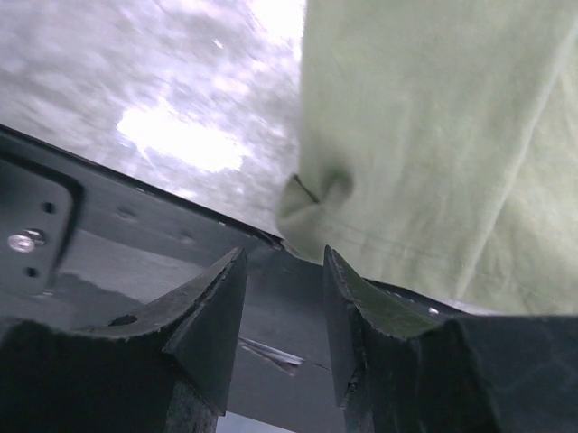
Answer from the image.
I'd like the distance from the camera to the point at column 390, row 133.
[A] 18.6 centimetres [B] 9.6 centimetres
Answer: A
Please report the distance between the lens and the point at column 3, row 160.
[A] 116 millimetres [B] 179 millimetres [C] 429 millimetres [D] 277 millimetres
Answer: B
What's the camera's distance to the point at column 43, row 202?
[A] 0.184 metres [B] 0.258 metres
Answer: A
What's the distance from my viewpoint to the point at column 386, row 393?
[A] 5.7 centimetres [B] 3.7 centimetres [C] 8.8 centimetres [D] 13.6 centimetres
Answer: A
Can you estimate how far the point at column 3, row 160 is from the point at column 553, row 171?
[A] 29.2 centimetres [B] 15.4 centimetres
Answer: A
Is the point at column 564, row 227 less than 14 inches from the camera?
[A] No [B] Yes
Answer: B
